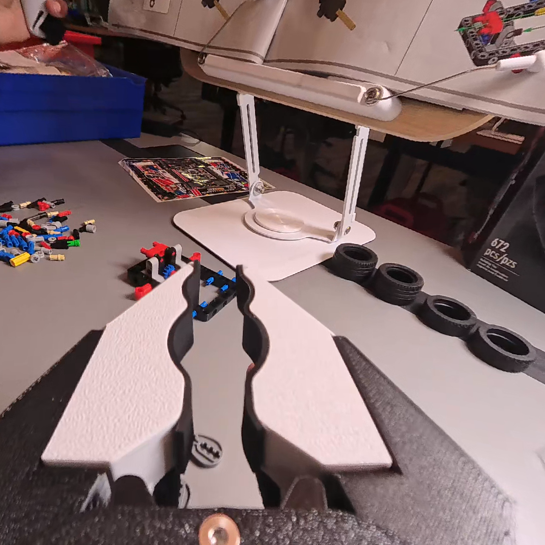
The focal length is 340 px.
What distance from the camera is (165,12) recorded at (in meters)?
0.367

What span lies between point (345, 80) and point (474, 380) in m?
0.245

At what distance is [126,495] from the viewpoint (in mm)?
52

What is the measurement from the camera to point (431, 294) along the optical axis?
377 mm

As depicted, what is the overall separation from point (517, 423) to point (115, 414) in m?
0.279

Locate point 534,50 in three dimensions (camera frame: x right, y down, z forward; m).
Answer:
(0.148, -0.127, 0.238)

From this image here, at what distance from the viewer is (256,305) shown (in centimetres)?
10.7

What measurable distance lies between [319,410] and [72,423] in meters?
0.051

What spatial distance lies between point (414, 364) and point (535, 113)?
17.6cm

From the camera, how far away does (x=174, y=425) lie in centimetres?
6.5

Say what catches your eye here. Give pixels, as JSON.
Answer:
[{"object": "black frame assembly", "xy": [166, 270]}]

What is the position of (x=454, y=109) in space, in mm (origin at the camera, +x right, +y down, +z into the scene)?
(117, -106, 261)

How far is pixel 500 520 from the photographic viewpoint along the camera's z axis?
7.42 inches

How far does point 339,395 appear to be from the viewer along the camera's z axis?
7.7 centimetres

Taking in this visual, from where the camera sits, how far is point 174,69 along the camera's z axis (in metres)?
3.713
